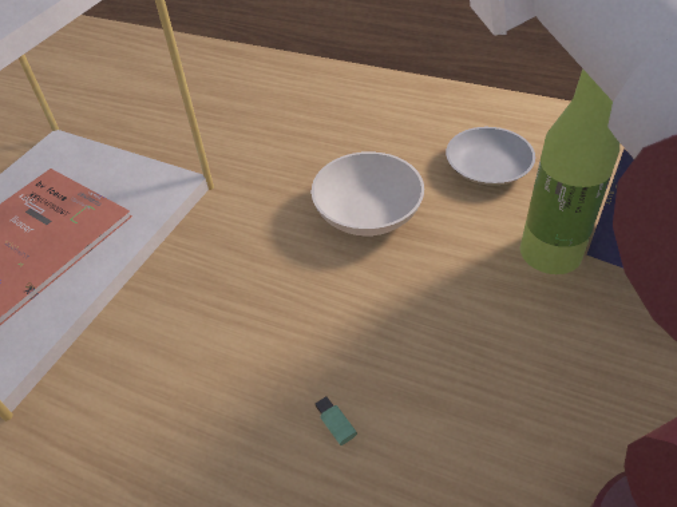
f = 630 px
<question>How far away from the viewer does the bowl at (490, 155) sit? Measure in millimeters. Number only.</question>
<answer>733</answer>
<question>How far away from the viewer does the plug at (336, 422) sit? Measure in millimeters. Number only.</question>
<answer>520</answer>
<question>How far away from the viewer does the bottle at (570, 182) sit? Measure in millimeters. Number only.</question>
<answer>532</answer>
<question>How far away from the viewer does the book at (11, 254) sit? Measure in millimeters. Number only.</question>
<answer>637</answer>
